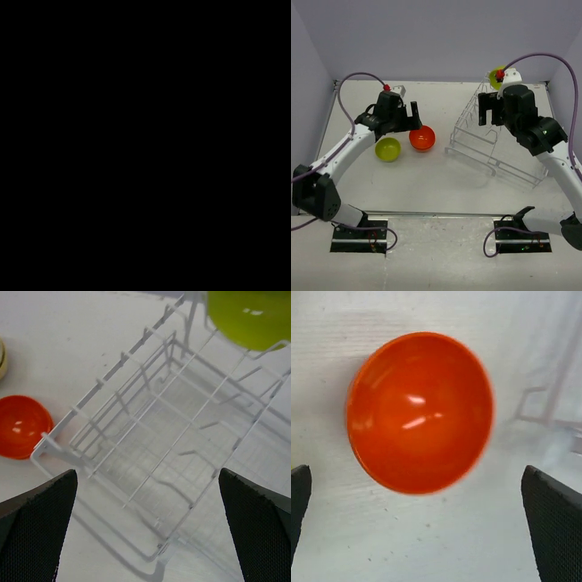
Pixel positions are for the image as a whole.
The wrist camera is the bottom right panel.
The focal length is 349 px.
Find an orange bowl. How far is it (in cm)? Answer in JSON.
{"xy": [420, 412], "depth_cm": 29.5}
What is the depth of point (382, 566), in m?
0.33
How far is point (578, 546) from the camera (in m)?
0.10
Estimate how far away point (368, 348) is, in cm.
29.8
